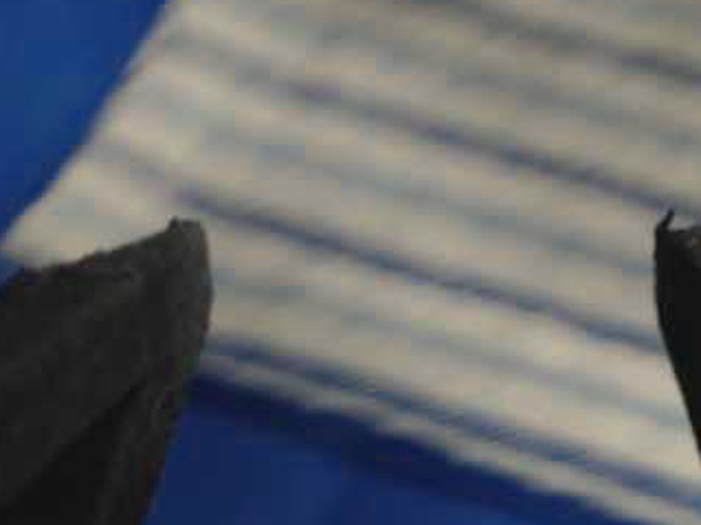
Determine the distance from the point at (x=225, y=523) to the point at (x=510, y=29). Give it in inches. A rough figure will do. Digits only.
4
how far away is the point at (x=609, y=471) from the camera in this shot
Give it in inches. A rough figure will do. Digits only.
9
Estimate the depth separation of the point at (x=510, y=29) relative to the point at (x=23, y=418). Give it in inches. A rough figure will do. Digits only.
6
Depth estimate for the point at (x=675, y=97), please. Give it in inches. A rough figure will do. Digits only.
10
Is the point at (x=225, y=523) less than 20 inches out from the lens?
yes
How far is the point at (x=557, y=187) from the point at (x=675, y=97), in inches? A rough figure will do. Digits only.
1
